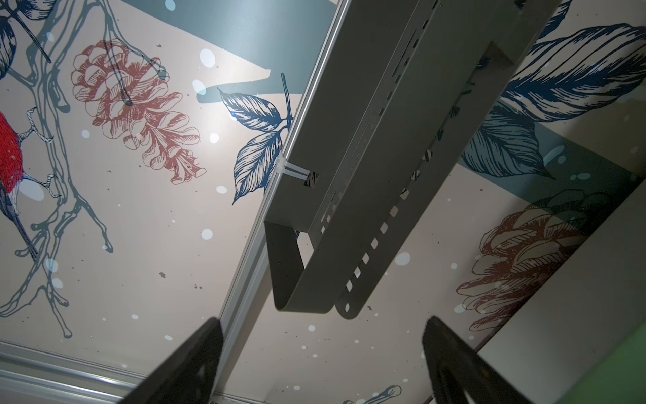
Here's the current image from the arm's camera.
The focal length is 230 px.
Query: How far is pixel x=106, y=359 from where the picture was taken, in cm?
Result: 39.5 cm.
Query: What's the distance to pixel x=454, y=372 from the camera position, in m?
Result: It's roughly 0.074 m from the lens.
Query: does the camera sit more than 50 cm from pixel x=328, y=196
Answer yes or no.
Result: no
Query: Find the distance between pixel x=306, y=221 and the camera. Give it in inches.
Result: Pixel x=306, y=221 sits about 10.7 in away.
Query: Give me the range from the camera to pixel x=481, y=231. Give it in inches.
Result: Its depth is about 13.3 in.
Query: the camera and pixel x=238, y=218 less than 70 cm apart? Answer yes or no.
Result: yes
